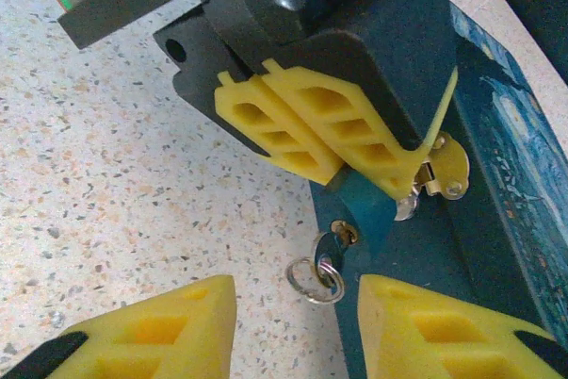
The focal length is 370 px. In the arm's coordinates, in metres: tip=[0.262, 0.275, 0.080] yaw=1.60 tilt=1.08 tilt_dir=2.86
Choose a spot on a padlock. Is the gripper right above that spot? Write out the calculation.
Padlock: at (365, 206)
Where the gripper would land: (209, 322)
Offset right in the picture ≈ 0.017 m
Offset up in the picture ≈ 0.024 m
Picture right, in the arm's axes = (cos(yaw), sin(yaw)) = (cos(1.60), sin(1.60)) = (-0.029, 1.000)
Picture up, in the arm's axes = (-sin(yaw), cos(yaw)) = (-1.000, -0.029)
Move = offset right × picture right + offset up × picture up = 0.017 × (-0.029, 1.000) + 0.024 × (-1.000, -0.029) = (-0.024, 0.016) m
New position = tip + move = (0.262, 0.275) + (-0.024, 0.016) = (0.238, 0.291) m
Length of the move = √((-0.024)² + 0.016²) = 0.029 m
Lined up (within 0.02 m)? 0.029 ≥ 0.02, so no
